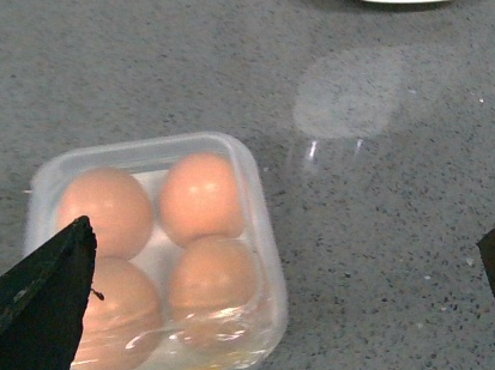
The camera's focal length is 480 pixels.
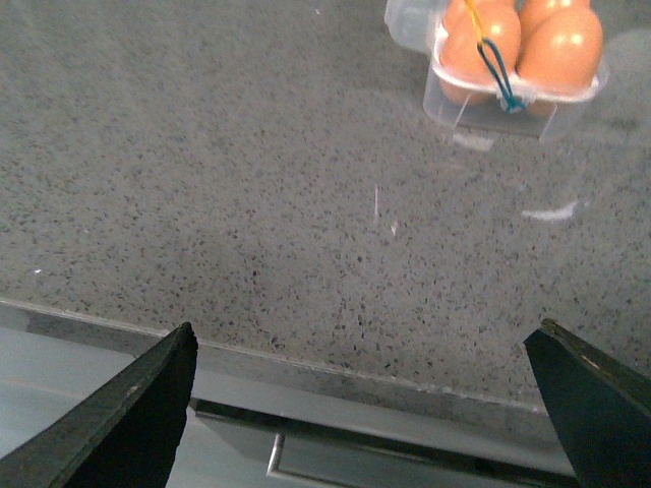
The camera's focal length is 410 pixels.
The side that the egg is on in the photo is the right.
